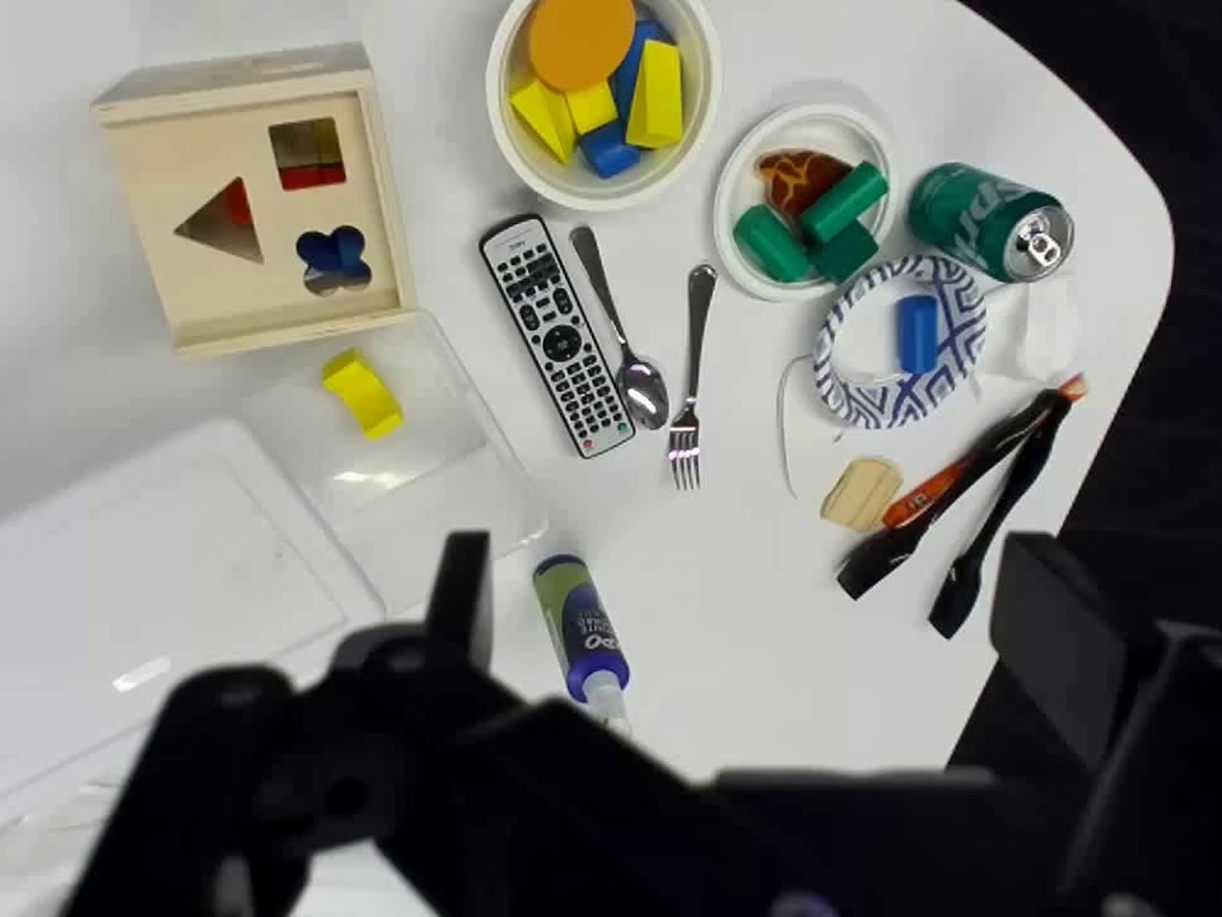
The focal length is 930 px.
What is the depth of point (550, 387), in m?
0.727
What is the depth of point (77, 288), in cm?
63.9
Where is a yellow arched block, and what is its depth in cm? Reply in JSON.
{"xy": [363, 395], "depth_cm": 68.2}
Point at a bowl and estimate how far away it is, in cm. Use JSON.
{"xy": [595, 194], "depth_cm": 62.5}
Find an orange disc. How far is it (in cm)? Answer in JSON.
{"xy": [579, 40], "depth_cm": 57.9}
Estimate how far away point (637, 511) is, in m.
0.827
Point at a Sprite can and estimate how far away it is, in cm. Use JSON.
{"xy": [985, 220], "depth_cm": 65.8}
